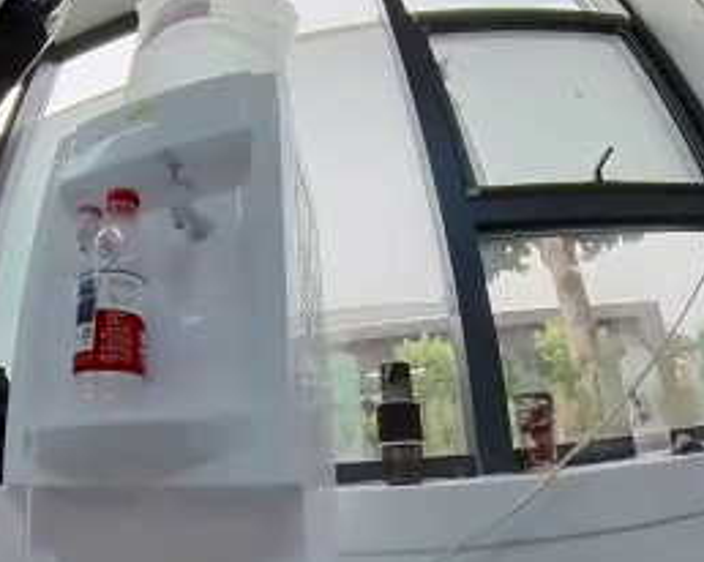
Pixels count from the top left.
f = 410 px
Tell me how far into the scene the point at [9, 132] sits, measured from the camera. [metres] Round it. 1.4
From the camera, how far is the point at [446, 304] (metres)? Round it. 1.0
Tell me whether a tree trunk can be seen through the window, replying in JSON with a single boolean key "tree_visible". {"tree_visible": true}
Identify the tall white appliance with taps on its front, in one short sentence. It is a water dispenser.
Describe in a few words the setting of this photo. indoors, beside a window
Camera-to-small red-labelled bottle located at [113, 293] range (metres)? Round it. 0.3
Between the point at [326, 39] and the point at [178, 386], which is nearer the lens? point at [178, 386]
